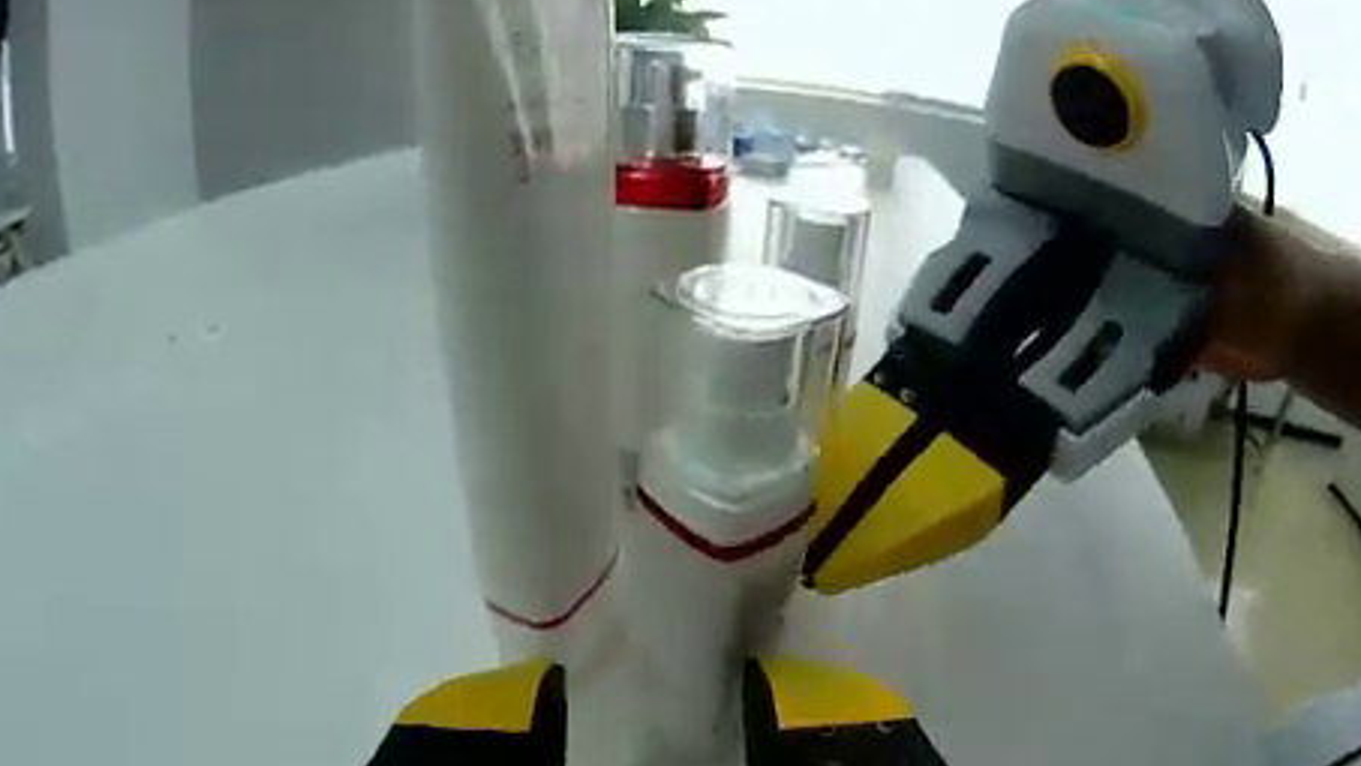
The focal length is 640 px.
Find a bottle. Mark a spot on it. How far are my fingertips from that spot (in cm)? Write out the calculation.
Where the fingertips would meet: pixel (632, 617), depth: about 12.4 cm
Bottle: pixel (719, 515), depth: about 9.7 cm
Ahead = object depth - fingertip depth = 9.7 - 12.4 = -2.7 cm
Right of the fingertips: about 1.4 cm
Down from the fingertips: about -2.8 cm
Straight-line distance = sqrt(ahead^2 + right^2 + down^2) = sqrt((-2.7)^2 + 1.4^2 + (-2.8)^2) = 4.1 cm
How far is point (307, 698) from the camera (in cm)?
14.6
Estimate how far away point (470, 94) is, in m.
0.088
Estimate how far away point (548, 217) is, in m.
0.107
